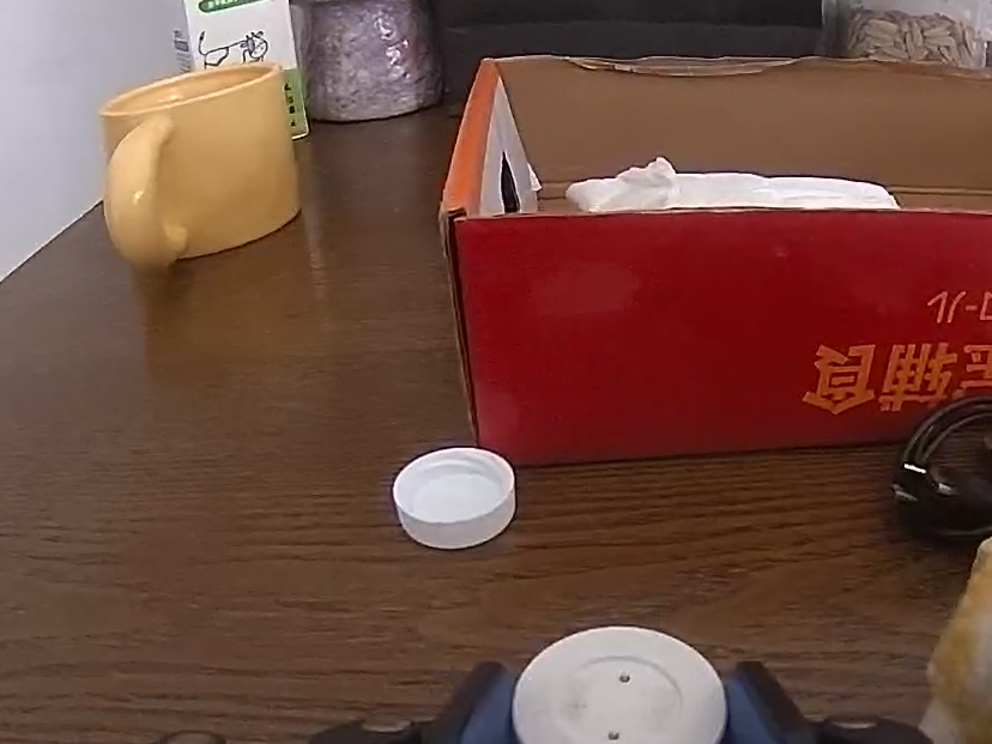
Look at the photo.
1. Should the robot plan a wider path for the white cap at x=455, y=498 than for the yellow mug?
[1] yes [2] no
2
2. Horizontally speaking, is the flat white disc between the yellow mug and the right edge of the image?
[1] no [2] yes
2
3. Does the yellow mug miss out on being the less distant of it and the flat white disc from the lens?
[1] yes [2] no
1
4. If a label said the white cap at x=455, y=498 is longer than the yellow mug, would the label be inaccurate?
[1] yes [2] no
1
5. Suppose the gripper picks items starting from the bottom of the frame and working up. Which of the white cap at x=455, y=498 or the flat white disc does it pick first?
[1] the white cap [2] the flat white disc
2
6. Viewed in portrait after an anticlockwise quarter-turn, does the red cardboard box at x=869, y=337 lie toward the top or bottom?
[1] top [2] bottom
1
